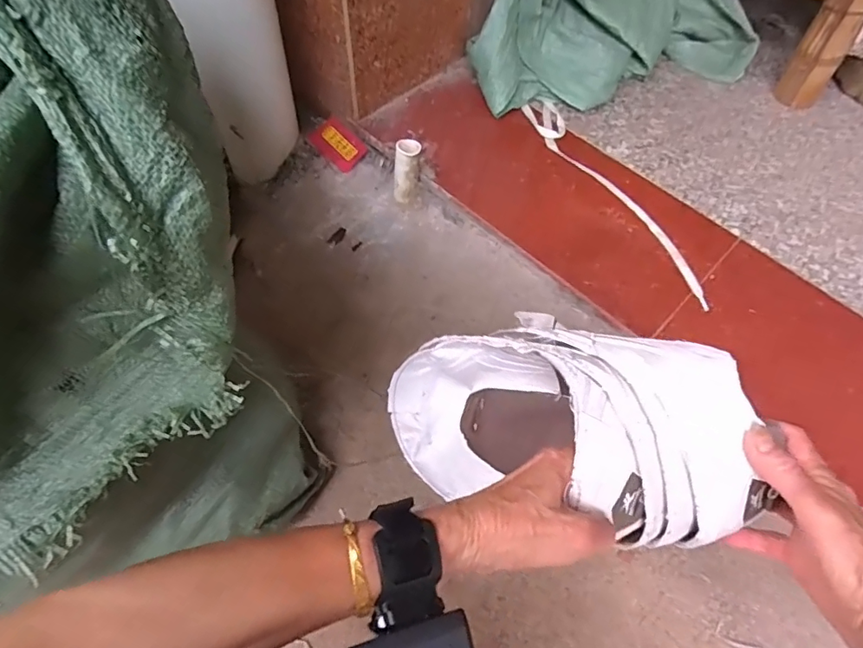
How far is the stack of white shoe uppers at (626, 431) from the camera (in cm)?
41.0
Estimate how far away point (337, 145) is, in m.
0.750
